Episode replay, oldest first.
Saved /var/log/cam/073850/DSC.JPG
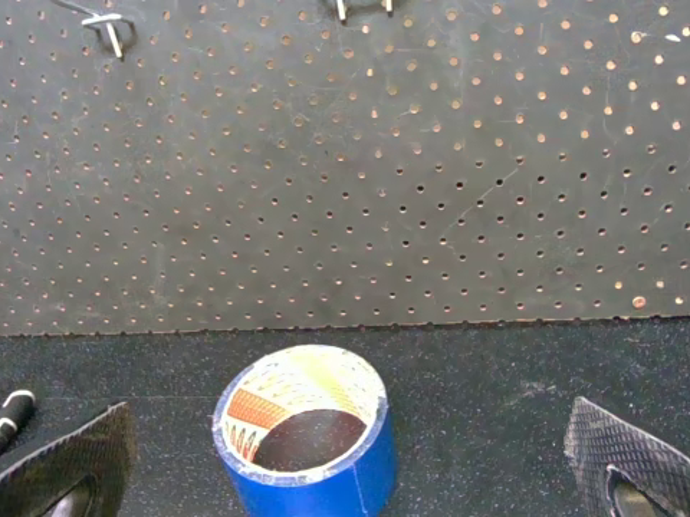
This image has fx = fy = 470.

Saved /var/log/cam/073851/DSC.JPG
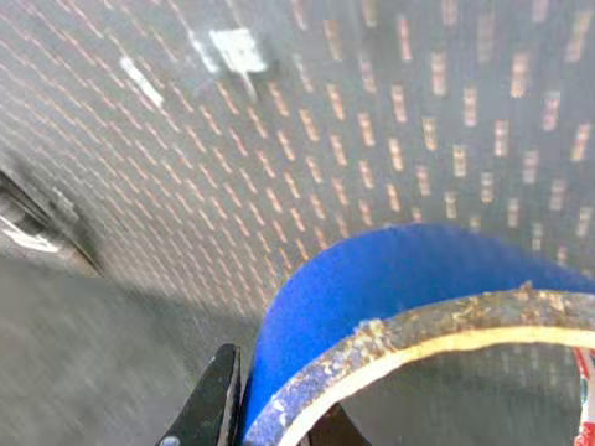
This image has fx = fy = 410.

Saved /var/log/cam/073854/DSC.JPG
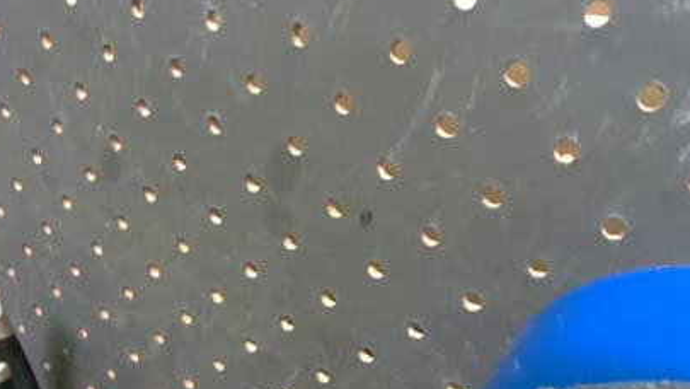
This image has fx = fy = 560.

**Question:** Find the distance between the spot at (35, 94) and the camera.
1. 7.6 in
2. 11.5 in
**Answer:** 1

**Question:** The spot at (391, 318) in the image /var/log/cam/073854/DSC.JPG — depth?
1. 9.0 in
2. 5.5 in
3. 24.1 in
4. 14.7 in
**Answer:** 2

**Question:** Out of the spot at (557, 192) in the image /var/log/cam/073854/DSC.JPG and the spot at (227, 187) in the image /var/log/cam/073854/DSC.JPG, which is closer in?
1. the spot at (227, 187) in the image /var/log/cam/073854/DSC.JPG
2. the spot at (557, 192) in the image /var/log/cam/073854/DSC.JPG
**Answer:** 2

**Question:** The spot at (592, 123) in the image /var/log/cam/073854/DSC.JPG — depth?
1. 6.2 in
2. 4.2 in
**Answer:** 2

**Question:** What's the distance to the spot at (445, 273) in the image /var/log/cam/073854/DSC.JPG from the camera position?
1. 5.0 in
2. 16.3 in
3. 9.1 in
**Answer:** 1

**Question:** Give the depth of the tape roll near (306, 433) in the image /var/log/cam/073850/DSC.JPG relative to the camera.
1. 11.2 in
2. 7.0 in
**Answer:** 1

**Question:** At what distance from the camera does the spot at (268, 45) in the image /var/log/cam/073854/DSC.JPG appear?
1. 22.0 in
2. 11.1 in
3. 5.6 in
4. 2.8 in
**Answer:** 3

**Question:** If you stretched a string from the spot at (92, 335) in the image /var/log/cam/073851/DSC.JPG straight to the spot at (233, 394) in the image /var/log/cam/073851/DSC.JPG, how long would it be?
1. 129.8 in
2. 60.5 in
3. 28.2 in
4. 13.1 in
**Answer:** 4

